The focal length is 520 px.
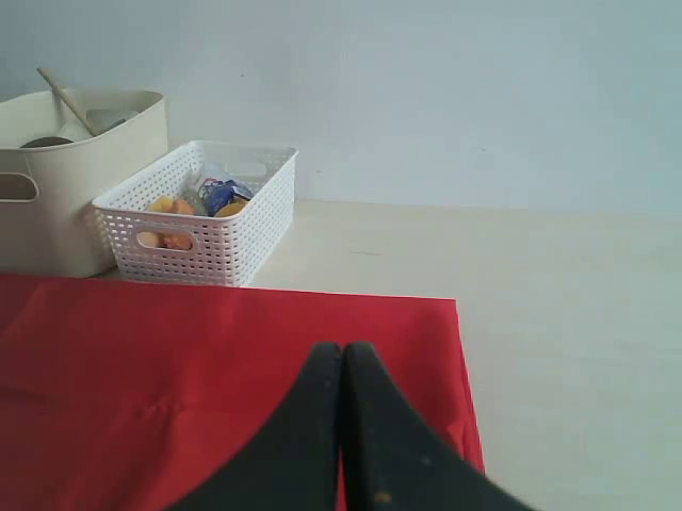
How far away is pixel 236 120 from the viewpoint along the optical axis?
68.2 cm

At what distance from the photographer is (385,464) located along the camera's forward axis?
7.1 cm

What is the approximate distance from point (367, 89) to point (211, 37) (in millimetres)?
196

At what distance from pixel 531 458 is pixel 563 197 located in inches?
16.16

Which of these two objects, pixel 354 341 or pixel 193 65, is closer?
pixel 354 341

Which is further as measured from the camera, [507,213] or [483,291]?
[507,213]

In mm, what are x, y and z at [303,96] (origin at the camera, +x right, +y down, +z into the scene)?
(-45, -172, 653)

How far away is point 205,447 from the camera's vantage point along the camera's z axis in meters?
0.342

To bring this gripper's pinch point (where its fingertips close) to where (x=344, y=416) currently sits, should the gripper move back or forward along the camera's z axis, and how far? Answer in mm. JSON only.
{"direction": "back", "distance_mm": 19}

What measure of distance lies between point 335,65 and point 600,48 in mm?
294

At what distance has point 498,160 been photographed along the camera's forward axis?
0.658 m

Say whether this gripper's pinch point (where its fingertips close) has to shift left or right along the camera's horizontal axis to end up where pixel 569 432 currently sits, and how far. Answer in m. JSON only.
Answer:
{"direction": "right", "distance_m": 0.157}

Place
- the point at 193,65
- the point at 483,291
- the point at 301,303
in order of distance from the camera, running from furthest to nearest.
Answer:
the point at 193,65 > the point at 483,291 > the point at 301,303

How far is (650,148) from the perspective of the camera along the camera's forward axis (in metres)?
0.624

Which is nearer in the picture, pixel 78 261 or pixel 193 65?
pixel 78 261

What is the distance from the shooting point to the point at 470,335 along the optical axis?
45.8 cm

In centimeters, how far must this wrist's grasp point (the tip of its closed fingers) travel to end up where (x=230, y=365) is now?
30.7

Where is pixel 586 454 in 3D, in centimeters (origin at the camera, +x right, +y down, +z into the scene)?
(16.3, 14.5, 34.9)

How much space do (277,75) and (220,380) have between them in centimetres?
39.5

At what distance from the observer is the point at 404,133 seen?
0.658 meters

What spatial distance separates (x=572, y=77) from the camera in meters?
0.596

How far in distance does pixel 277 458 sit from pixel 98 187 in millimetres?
501

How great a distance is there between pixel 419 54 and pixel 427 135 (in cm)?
9.8

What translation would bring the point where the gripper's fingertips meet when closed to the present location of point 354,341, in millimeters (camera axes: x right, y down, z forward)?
(11, 54, 312)

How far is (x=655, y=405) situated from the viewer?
38.8 cm

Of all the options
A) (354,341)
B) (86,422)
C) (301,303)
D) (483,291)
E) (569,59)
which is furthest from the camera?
(569,59)

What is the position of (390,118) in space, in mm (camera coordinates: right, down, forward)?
(64, -144, 650)
